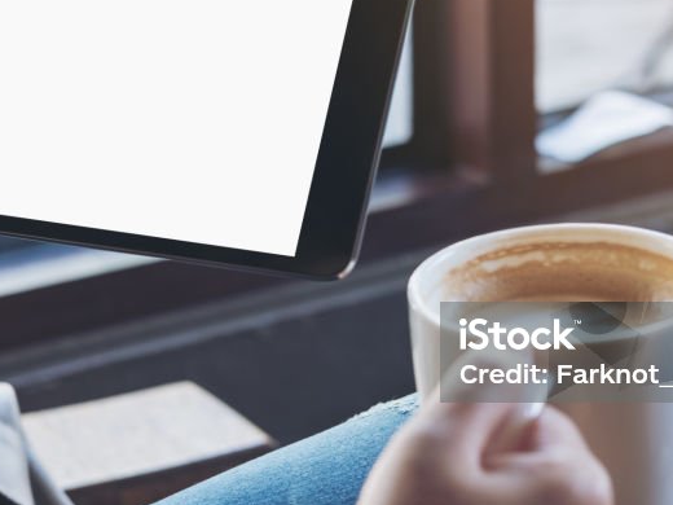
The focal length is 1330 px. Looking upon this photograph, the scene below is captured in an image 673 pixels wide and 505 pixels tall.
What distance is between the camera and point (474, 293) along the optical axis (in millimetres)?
551

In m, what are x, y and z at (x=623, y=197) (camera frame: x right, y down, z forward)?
(0.43, -0.08, 2.00)

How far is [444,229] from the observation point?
72.8 inches

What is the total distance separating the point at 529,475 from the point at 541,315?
0.40 feet

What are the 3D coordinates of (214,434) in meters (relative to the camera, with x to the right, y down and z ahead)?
(-0.09, 0.14, 1.03)

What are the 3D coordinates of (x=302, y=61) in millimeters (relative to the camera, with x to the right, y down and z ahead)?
(-18, -103, 715)

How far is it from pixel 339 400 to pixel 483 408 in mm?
1281

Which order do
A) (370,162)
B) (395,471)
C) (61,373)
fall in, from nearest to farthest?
1. (395,471)
2. (370,162)
3. (61,373)

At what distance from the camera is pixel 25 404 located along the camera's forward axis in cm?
162

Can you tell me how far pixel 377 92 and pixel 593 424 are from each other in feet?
0.83

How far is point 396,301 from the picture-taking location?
1813 mm

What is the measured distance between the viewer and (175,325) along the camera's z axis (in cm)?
173

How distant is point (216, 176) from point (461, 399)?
30 centimetres

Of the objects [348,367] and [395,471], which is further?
[348,367]

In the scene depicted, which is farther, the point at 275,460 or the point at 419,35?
the point at 419,35

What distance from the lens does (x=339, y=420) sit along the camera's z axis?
1.71 metres

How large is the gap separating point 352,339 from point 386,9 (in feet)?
3.65

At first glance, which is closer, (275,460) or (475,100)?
(275,460)

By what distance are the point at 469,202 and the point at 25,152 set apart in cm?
113

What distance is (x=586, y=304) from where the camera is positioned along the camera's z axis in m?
0.57

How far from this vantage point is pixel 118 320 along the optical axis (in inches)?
66.7

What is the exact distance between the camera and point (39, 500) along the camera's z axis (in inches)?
35.0

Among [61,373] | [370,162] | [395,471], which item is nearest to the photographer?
[395,471]
